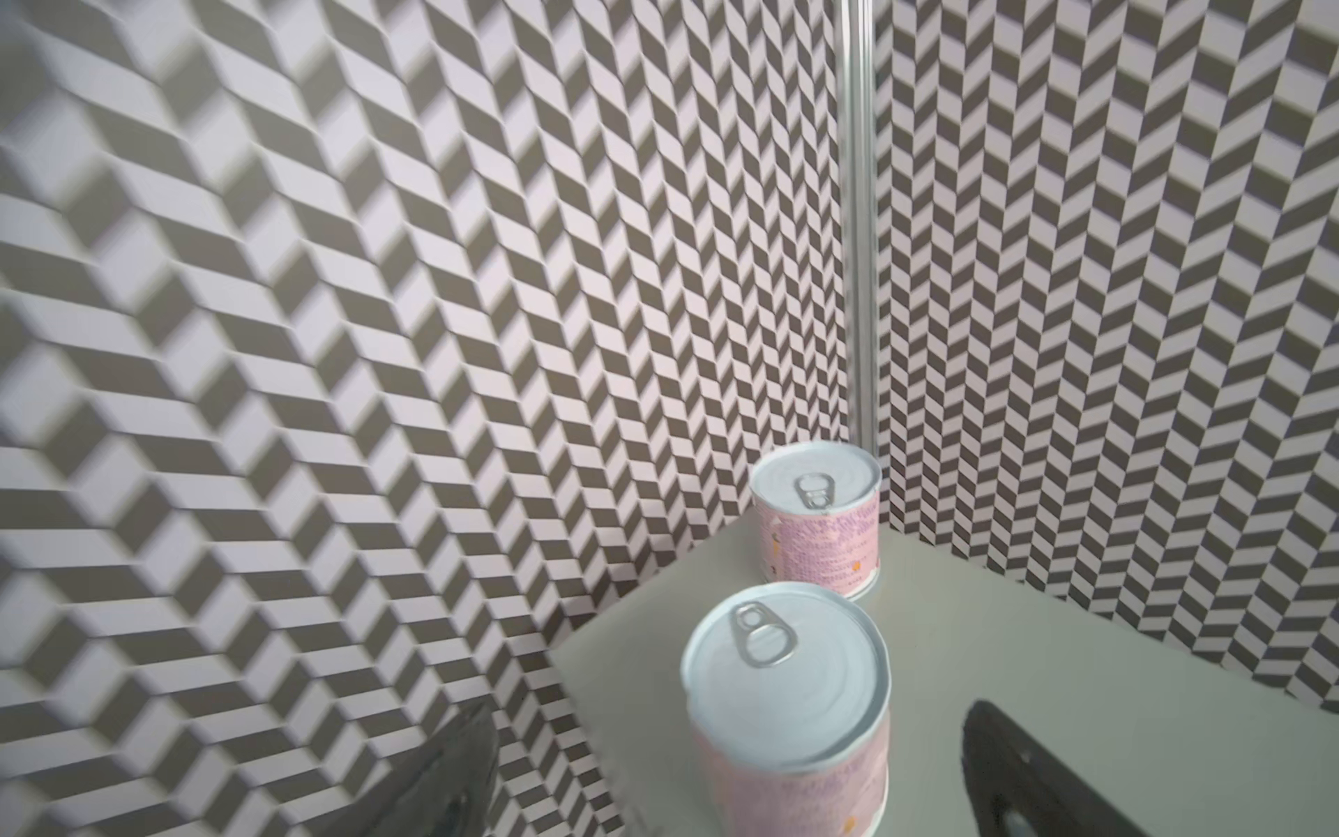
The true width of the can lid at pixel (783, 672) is 72mm.
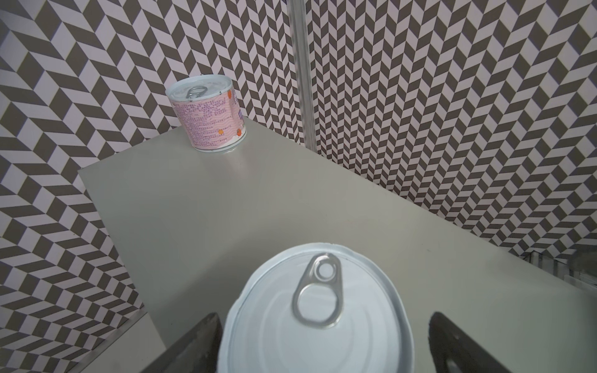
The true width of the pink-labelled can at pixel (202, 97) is 70mm.
